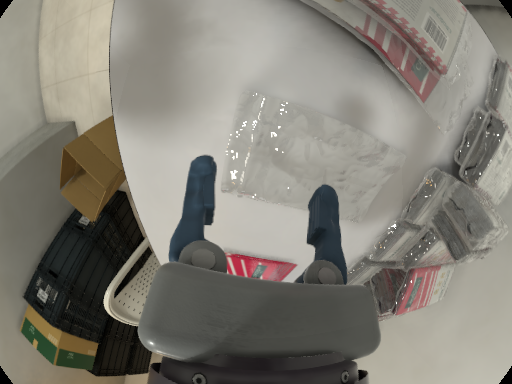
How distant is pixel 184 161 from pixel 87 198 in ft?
3.827

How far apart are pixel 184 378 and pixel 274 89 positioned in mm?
188

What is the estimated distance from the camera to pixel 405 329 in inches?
13.11

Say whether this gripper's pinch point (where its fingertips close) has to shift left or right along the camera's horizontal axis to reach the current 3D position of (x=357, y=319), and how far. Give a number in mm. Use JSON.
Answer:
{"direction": "right", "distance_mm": 24}

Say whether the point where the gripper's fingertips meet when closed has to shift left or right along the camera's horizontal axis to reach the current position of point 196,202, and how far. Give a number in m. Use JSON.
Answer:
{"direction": "left", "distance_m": 0.034}

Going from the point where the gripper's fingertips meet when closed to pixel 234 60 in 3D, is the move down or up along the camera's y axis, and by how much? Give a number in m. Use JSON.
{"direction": "up", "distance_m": 0.110}

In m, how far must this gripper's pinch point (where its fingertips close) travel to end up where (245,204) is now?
0.124

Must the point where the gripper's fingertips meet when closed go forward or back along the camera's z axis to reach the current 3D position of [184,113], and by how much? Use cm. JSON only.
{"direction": "forward", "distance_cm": 4.6}

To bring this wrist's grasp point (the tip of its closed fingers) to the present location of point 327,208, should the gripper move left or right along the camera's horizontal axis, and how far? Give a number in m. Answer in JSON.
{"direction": "right", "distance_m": 0.036}

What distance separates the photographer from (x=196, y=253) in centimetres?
6.3

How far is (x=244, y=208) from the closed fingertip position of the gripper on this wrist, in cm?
13.0

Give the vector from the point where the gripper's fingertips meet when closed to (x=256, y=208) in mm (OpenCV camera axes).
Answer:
(-6, 28, 124)

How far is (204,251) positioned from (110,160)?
0.968m

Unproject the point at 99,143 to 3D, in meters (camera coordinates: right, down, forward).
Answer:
(-0.786, -0.244, 0.683)

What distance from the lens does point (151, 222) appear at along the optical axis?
0.929 feet

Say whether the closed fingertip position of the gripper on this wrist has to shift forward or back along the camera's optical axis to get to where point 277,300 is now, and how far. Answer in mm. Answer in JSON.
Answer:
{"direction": "back", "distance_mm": 79}

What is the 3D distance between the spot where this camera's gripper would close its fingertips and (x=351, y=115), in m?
0.120

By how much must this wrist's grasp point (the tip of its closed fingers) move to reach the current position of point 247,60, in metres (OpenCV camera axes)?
(-0.014, -0.109, 0.012)

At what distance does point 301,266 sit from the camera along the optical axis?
34.5cm

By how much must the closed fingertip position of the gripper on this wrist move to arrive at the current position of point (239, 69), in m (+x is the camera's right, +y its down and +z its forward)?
(-0.021, -0.103, 0.018)
